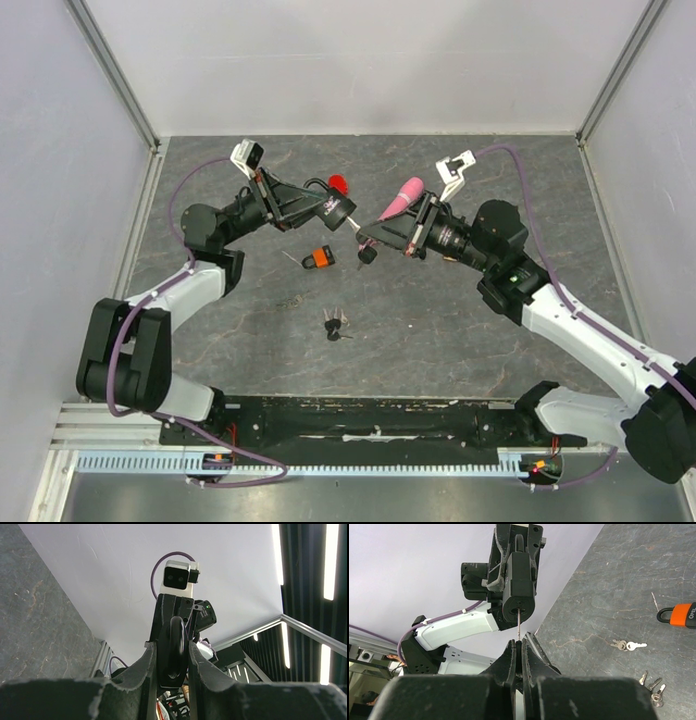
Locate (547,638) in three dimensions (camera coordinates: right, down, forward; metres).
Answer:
(0.101, 0.061, 0.698)

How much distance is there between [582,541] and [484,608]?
22.93 inches

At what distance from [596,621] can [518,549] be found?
0.405 metres

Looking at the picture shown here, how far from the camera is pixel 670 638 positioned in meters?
0.338

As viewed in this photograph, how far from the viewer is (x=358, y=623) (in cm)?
66.9

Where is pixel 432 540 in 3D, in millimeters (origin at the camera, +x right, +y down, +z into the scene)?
(-310, -287, 610)

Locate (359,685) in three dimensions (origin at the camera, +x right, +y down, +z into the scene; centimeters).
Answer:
(-433.3, 167.4, 469.5)

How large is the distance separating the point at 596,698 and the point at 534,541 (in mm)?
237

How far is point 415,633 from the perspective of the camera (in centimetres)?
38.7

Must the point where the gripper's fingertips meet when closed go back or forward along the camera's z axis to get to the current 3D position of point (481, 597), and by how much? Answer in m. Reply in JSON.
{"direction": "forward", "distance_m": 0.207}

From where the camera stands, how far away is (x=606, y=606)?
499 mm

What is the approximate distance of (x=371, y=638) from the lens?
0.694 metres

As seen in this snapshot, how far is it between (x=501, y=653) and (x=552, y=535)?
1.890 ft

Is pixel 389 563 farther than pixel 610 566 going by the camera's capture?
Yes

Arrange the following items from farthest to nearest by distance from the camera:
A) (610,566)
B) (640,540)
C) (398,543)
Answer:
(398,543) > (610,566) > (640,540)

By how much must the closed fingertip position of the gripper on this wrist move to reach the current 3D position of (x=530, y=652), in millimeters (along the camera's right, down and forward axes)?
(6, 2, -39)

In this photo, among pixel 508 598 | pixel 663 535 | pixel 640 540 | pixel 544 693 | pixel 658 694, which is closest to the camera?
pixel 544 693

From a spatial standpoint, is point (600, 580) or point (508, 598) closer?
point (508, 598)

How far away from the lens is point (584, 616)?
56.5cm

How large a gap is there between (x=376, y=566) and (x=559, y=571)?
0.688 m

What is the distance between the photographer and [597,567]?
597mm

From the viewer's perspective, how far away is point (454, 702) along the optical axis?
31 mm

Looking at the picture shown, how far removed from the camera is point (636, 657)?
14.89 inches

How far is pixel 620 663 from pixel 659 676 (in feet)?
0.273

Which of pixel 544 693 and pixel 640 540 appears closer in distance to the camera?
pixel 544 693

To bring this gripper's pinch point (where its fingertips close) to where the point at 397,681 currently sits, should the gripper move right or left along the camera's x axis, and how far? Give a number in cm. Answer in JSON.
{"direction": "left", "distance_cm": 2.3}

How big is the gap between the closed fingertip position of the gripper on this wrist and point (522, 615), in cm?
3.2
